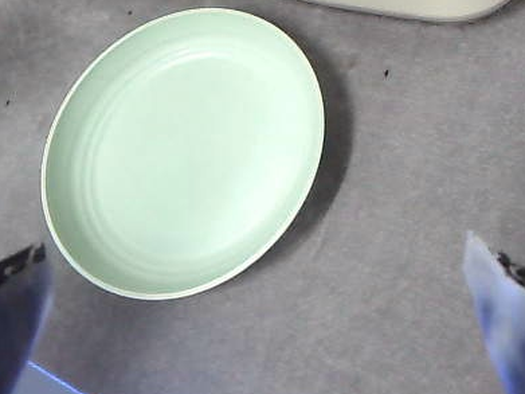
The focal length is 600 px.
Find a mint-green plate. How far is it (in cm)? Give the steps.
Location: (184, 152)
Endpoints: (71, 265), (294, 42)
Size in pixels = sqrt((294 - 71)**2 + (265 - 42)**2) = 315 px
Actual size ~ 20.0 cm
Distance from the camera = focal length * actual size / size in pixels = 600 * 20.0 / 315 = 38.1 cm
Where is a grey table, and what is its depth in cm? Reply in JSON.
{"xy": [496, 172], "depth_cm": 34.1}
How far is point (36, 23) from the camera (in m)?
0.514
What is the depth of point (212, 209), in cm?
38.5
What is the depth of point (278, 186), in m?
0.375
